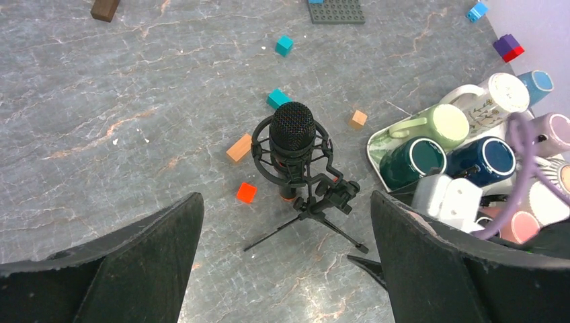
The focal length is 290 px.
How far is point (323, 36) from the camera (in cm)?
62.9
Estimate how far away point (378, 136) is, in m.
0.568
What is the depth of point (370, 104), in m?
0.601
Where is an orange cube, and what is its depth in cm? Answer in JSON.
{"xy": [248, 190], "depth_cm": 46.7}
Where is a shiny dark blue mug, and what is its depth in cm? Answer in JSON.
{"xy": [481, 161], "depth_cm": 50.4}
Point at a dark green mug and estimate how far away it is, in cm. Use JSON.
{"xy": [418, 156], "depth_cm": 47.8}
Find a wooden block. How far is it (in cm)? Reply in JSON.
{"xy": [236, 153], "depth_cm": 48.1}
